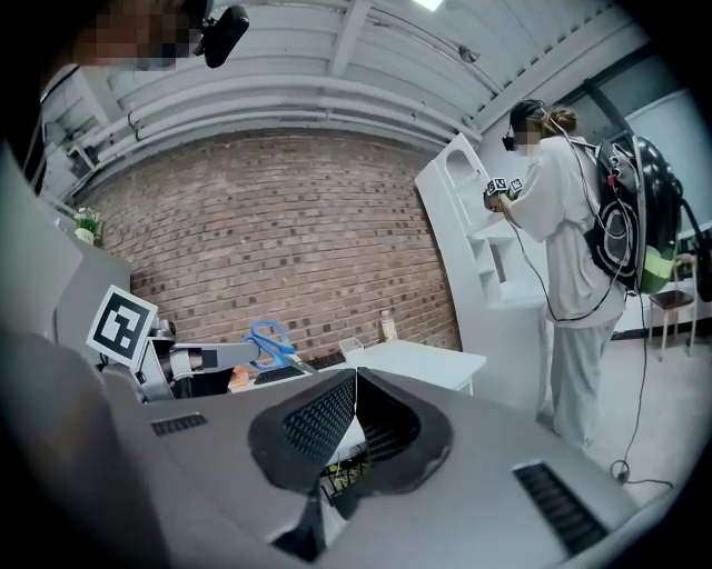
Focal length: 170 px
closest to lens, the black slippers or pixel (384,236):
Not in view
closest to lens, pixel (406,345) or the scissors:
The scissors
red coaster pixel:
Red coaster not found
